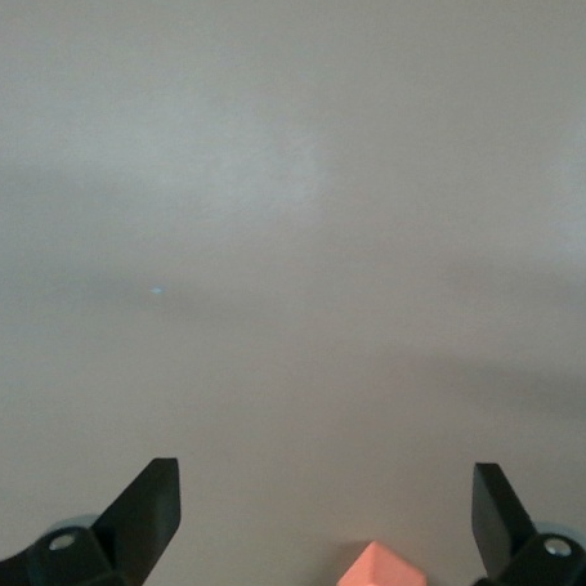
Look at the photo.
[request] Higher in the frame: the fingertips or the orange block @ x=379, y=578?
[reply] The fingertips.
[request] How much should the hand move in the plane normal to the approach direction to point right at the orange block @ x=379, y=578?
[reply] 2.8 centimetres to the right, 20.6 centimetres down.
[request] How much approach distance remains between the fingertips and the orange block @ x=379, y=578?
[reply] 25.4 centimetres.
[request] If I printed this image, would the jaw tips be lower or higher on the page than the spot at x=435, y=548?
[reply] Higher.
